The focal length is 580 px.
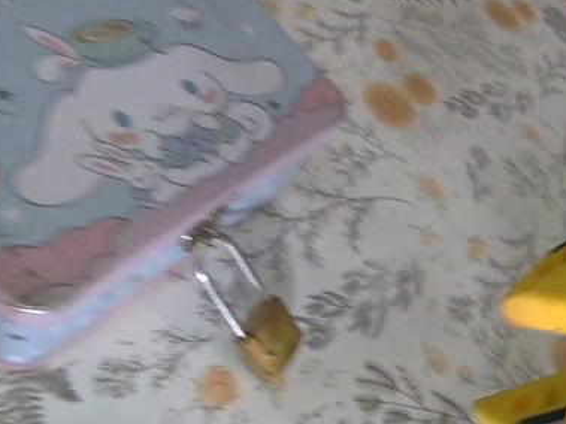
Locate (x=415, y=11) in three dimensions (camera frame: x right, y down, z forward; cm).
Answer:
(10.8, -16.4, 48.2)

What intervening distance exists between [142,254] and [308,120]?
0.101 metres

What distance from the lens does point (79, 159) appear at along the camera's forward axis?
194 millimetres

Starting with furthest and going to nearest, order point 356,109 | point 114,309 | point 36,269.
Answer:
point 356,109 → point 114,309 → point 36,269

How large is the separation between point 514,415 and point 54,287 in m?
0.166

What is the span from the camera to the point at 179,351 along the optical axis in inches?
9.99

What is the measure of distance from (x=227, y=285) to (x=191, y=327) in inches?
1.15

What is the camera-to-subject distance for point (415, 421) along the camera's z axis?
0.289 metres

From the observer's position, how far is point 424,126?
1.346 ft

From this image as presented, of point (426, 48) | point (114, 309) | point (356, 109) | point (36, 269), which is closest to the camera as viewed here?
point (36, 269)

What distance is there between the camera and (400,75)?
42.8cm

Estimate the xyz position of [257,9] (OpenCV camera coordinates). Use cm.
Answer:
(-1.2, -9.4, 27.2)

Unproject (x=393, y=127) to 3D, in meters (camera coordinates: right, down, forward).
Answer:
(0.074, -0.056, 0.394)

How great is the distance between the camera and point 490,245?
1.243 feet

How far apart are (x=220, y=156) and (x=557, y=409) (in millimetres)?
150

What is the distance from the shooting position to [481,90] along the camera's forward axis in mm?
465

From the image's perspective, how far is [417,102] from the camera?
16.53 inches

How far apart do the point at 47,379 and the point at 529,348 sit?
0.884 ft

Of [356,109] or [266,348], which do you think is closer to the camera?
[266,348]

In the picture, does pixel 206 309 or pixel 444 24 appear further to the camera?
pixel 444 24

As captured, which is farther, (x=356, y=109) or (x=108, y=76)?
(x=356, y=109)

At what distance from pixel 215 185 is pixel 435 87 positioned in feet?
0.911

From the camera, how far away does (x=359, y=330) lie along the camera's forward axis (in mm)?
301
